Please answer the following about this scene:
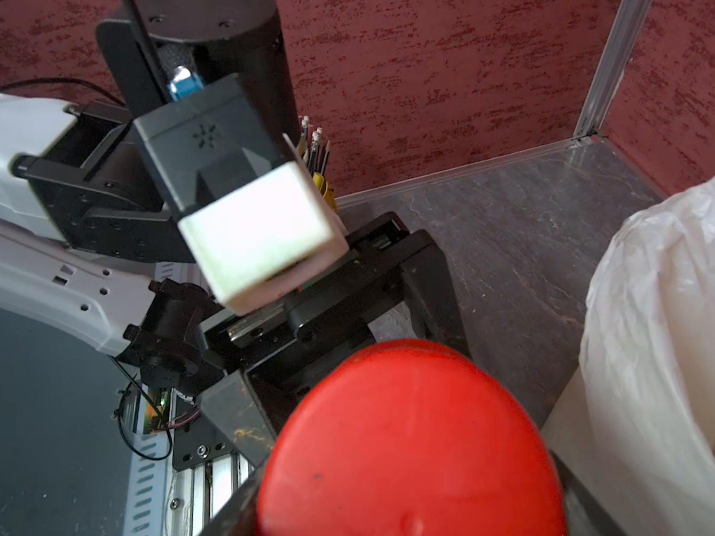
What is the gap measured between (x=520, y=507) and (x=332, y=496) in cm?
3.7

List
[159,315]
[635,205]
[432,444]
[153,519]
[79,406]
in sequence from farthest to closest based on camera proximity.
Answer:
[635,205] → [79,406] → [153,519] → [159,315] → [432,444]

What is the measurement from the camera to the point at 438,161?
0.710 meters

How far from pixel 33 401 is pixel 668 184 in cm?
99.7

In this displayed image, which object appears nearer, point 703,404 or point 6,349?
point 703,404

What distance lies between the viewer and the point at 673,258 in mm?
161

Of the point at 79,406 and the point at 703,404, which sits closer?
the point at 703,404

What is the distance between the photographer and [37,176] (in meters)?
0.206

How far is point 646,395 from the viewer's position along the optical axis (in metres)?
0.139

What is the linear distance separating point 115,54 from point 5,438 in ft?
1.728

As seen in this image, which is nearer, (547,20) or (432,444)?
(432,444)

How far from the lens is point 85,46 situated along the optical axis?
1.596 feet

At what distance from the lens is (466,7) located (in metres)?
0.520

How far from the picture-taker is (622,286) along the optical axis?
0.567ft

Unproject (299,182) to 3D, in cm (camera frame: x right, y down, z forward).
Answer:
(-1.5, -2.1, 10.0)

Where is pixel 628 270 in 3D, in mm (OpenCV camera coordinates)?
(139, 1, 166)

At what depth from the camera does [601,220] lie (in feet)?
1.778

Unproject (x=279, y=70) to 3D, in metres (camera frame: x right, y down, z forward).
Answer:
(-0.034, -0.083, 0.170)

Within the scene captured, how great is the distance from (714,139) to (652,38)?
19.3 cm

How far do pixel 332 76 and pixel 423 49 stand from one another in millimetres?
146

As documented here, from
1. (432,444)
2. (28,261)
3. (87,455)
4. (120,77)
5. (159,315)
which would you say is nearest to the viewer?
(432,444)

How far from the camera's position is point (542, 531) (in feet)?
0.210

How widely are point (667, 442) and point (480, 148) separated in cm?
66.3
